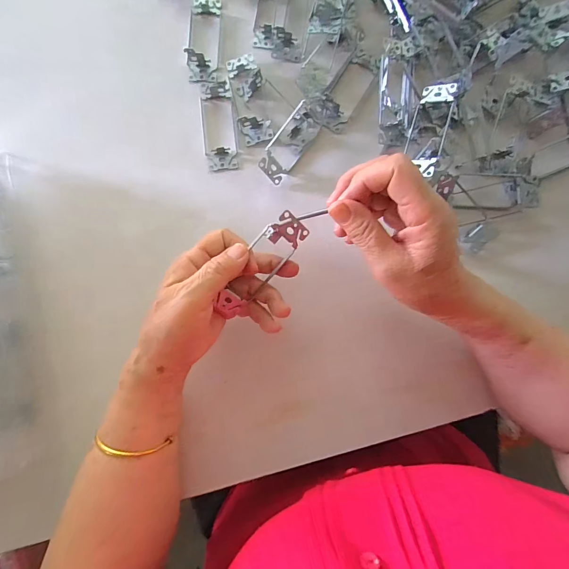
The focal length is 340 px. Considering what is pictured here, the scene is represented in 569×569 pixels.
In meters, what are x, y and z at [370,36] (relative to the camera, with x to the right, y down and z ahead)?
(0.101, -0.291, 0.397)

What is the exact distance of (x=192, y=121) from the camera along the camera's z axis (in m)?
0.386

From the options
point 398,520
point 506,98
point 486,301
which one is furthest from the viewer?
point 506,98

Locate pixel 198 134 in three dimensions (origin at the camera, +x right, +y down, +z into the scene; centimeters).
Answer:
(-9.7, -17.0, 38.2)

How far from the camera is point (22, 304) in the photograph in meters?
0.339

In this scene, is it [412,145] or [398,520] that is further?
[412,145]

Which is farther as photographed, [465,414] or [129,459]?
[465,414]

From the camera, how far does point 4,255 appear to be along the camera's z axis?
34.3 cm

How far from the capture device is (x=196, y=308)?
10.49 inches

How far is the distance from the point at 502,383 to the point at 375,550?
191mm

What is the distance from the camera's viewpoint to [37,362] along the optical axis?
13.40 inches

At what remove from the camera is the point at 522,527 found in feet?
0.695

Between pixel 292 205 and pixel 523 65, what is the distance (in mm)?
321

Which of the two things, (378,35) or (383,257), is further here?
(378,35)

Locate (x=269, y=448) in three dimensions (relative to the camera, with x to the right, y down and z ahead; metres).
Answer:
(-0.017, 0.177, 0.364)

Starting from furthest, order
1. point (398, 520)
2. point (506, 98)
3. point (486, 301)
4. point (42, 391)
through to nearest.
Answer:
1. point (506, 98)
2. point (42, 391)
3. point (486, 301)
4. point (398, 520)

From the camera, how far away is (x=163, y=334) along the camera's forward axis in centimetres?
26.4

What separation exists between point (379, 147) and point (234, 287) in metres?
0.226

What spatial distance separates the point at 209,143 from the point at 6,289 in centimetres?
25.3

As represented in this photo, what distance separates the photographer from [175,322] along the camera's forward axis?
0.262 meters

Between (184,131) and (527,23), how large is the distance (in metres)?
0.399

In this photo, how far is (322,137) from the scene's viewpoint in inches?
15.02
